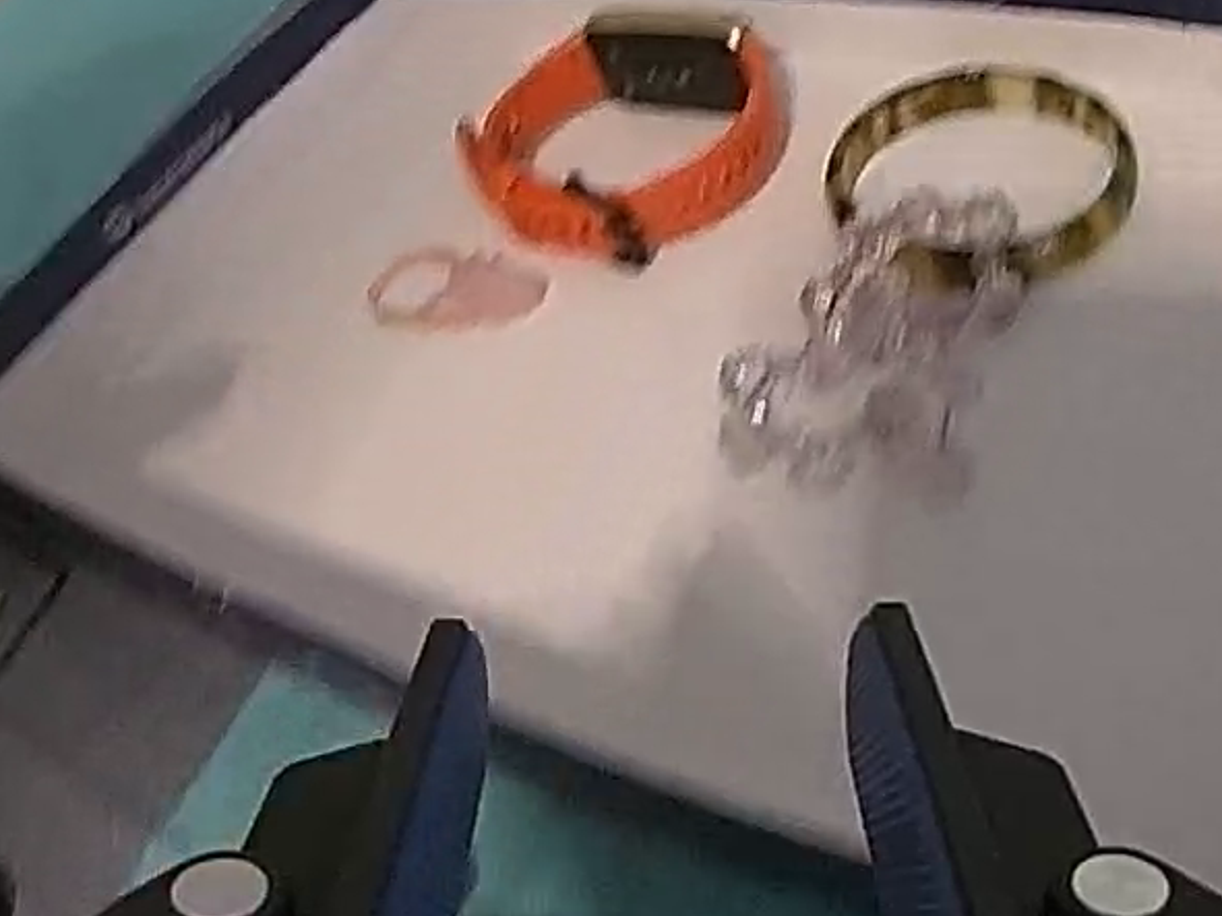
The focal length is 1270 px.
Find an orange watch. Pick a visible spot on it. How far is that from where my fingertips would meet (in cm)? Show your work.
Where the fingertips would meet: at (671, 691), depth ~ 12.9 cm
Orange watch: at (670, 63), depth ~ 28.1 cm
Ahead = object depth - fingertip depth = 28.1 - 12.9 = 15.2 cm
Right of the fingertips ~ 0.1 cm
Down from the fingertips ~ -9.9 cm
Distance = sqrt(ahead**2 + right**2 + down**2) = sqrt(15.2**2 + 0.1**2 + (-9.9)**2) = 18.1 cm
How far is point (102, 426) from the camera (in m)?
0.271
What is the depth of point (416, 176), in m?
0.304
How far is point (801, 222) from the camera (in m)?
0.253
